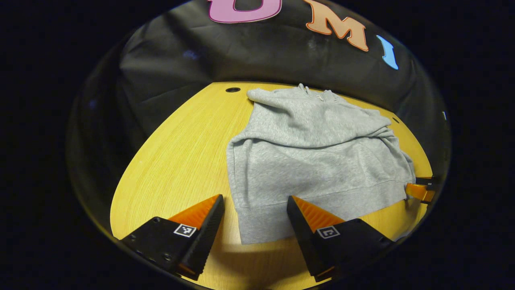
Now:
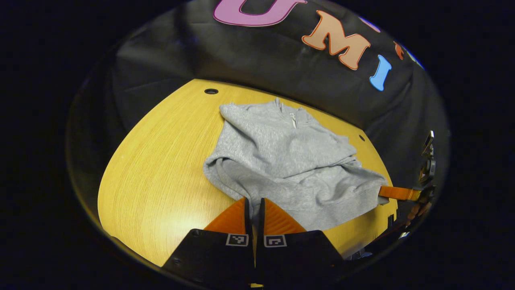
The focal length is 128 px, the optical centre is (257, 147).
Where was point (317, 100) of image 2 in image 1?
[339, 84]
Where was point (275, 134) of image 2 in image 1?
[308, 104]
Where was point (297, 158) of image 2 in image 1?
[335, 127]
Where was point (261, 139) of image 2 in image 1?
[294, 107]
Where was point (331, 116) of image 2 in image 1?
[356, 98]
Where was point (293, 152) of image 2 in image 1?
[329, 120]
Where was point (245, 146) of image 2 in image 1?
[279, 119]
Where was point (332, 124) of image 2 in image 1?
[360, 105]
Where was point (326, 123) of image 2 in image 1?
[354, 104]
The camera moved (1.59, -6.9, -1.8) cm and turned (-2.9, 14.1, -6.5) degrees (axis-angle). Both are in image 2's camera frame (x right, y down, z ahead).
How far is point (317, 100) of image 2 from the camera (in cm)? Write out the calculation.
In image 1: (339, 84)
Lens distortion: too large to triangulate
Depth by eye ≈ 52.3 cm
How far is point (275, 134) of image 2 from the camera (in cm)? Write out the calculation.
In image 1: (308, 104)
Lens distortion: too large to triangulate
Depth by eye ≈ 25.8 cm
